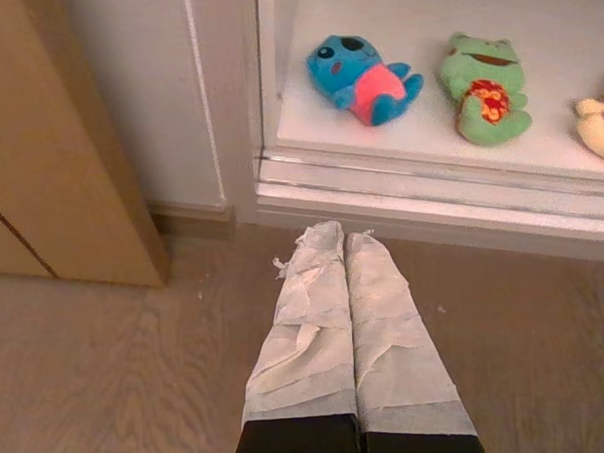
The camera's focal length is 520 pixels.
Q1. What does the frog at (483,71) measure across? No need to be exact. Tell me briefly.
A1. I'd estimate 12 centimeters.

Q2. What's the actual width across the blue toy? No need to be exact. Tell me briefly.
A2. That'd be about 11 centimeters.

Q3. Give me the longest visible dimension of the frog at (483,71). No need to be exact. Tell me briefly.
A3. 18 centimeters or so.

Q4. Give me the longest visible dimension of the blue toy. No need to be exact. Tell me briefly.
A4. About 17 centimeters, I think.

